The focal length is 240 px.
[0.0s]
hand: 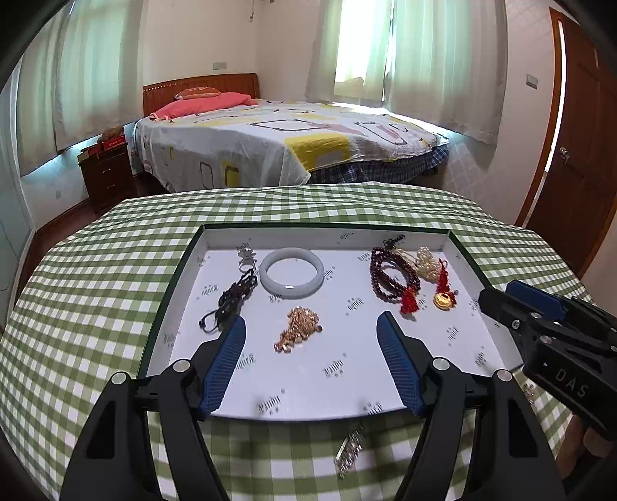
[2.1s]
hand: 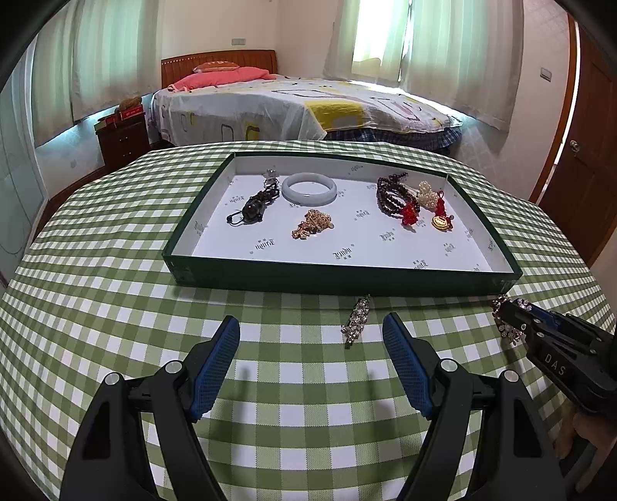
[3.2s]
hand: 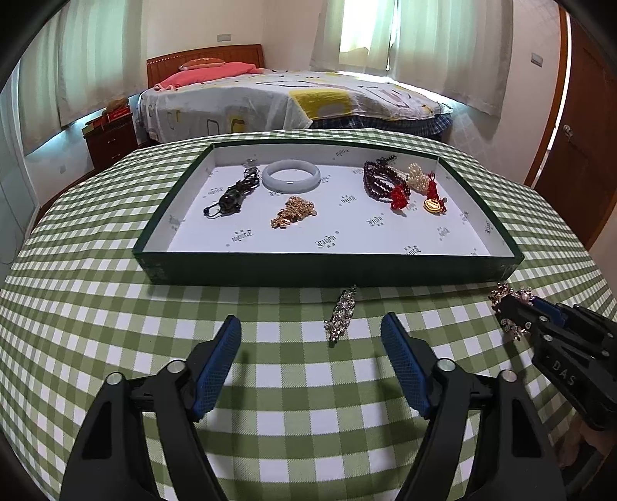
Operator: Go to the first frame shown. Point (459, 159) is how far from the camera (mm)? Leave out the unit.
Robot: 1352
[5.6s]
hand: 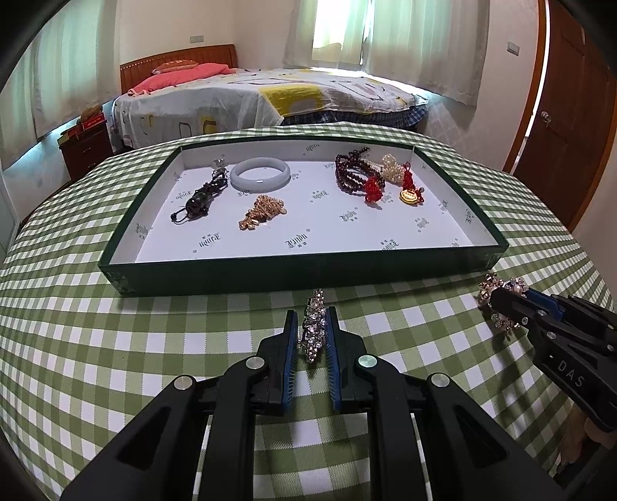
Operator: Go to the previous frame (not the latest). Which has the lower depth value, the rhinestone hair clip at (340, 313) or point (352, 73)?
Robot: rhinestone hair clip at (340, 313)
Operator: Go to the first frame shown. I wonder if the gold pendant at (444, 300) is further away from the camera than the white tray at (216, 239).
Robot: no
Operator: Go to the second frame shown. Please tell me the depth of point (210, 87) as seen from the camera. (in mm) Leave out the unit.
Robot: 1273
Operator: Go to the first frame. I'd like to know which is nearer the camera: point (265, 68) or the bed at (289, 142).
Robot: bed at (289, 142)
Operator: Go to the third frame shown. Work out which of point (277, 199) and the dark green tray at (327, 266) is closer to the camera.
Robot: dark green tray at (327, 266)
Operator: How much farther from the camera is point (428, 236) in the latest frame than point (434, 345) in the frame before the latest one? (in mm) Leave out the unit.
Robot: 70
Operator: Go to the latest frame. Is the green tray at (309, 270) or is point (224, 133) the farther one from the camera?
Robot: point (224, 133)
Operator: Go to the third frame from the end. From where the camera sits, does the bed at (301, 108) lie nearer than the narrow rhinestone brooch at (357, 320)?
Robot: no
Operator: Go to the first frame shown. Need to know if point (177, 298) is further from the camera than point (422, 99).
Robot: no
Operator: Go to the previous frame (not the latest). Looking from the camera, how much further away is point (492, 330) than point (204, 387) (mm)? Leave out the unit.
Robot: 78
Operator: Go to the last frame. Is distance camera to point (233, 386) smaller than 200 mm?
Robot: yes
